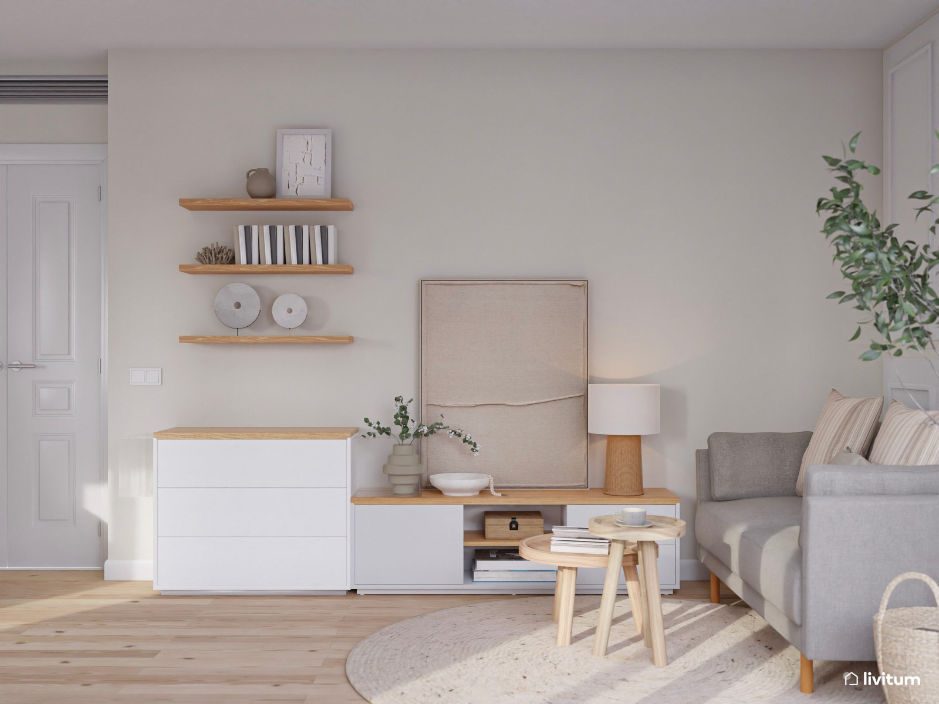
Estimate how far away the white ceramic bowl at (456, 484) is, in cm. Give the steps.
Opposite edges: (430, 481), (491, 481)
Actual size ≈ 30.0 cm
Size in the image = 491 - 430 = 61 px
Focal length ≈ 780 px
Depth = focal length × actual size / size in the image = 780 × 30.0 / 61 = 383.6 cm
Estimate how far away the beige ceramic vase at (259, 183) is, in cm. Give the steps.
Opposite edges: (260, 167), (260, 198)
Actual size ≈ 15.5 cm
Size in the image = 198 - 167 = 31 px
Depth = focal length × actual size / size in the image = 780 × 15.5 / 31 = 390.0 cm
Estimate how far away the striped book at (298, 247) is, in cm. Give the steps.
Opposite edges: (297, 225), (299, 264)
Actual size ≈ 20.0 cm
Size in the image = √((299 - 297)² + (264 - 225)²) = 39 px
Depth = focal length × actual size / size in the image = 780 × 20.0 / 39 = 400.0 cm
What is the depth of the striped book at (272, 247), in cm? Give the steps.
Opposite edges: (271, 224), (272, 264)
Actual size ≈ 20.1 cm
Size in the image = √((272 - 271)² + (264 - 224)²) = 40 px
Depth = focal length × actual size / size in the image = 780 × 20.1 / 40 = 392.0 cm
